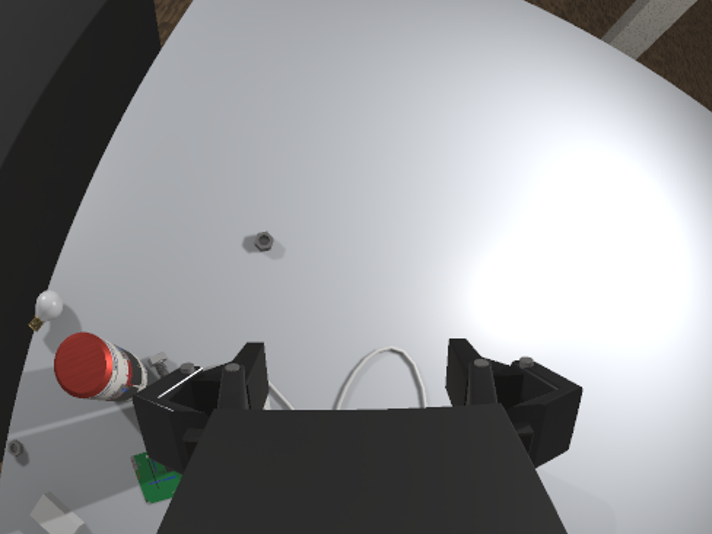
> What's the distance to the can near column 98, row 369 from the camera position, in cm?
Its depth is about 31.2 centimetres.
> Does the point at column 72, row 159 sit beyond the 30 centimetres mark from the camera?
Yes
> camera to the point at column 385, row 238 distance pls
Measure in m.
Approximately 0.547 metres.
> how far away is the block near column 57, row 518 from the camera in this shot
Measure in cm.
Around 35.4 centimetres.
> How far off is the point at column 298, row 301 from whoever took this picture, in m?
The depth is 0.501 metres.
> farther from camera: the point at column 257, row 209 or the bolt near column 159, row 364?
The more distant is the point at column 257, row 209.
